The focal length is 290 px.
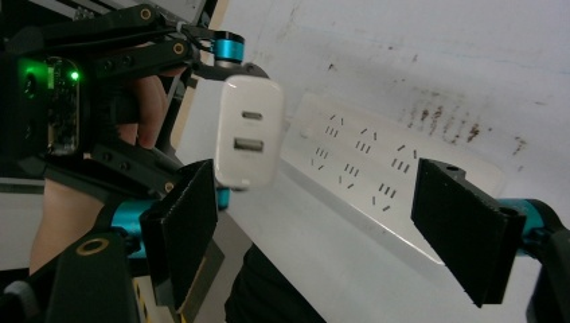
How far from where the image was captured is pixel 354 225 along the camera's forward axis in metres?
0.309

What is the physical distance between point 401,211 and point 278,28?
0.317m

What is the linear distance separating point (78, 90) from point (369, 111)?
10.16 inches

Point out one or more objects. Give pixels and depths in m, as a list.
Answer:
- strip (403,172): 0.253 m

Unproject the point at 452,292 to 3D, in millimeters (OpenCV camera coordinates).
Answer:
(140, 108, 241)

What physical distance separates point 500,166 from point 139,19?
0.271m

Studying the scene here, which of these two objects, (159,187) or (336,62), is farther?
(336,62)

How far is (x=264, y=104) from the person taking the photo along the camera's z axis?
0.475ft

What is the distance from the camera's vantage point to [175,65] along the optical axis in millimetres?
151

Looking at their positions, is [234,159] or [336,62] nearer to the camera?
[234,159]

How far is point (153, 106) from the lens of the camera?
193 mm

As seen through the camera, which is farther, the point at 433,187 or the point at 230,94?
the point at 230,94

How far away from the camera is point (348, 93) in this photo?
1.091ft

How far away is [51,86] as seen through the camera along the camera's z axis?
0.148 m

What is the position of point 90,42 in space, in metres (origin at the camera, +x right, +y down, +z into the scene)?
(-0.100, -0.062, 0.150)

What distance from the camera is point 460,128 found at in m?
0.254

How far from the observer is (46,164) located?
154mm

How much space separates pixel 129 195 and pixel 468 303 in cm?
26.3
